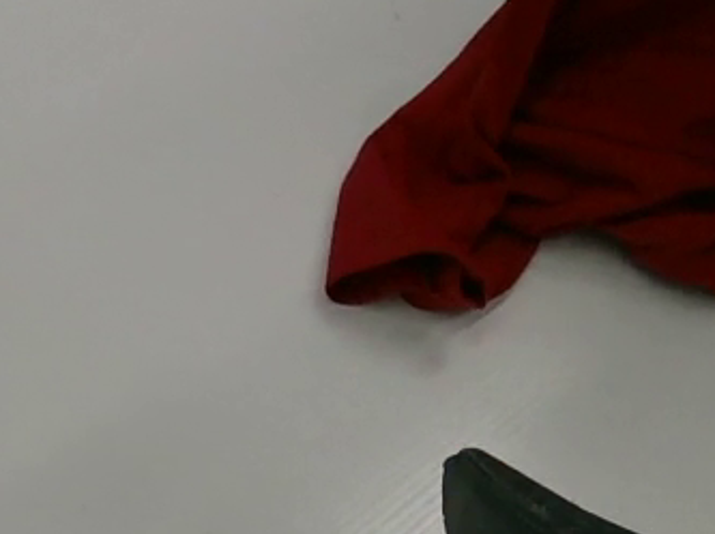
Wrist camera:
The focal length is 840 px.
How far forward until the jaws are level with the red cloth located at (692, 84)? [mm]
281
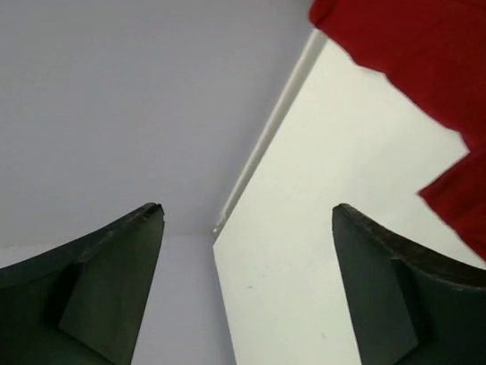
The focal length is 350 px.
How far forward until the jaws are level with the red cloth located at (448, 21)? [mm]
135
